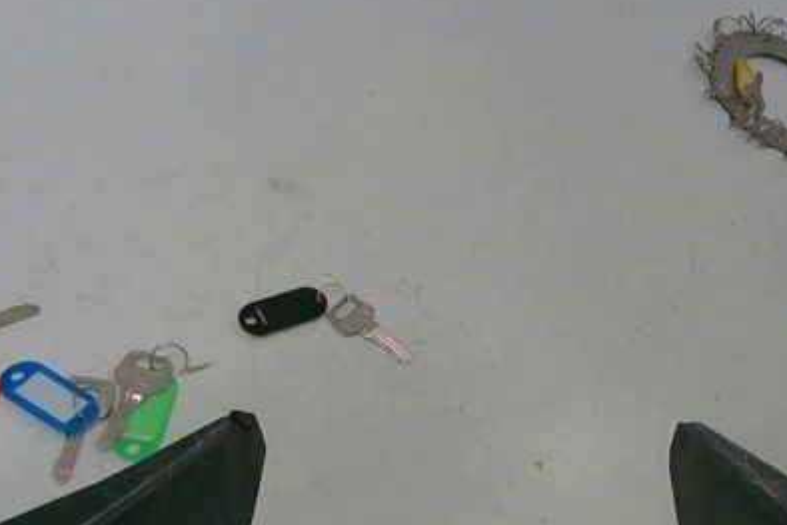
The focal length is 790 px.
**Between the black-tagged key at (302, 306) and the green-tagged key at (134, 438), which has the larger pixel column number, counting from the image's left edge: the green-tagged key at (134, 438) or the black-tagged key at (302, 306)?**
the black-tagged key

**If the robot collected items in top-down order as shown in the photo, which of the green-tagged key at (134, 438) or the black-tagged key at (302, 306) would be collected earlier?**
the black-tagged key

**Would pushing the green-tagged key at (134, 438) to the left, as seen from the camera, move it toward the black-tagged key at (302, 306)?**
no

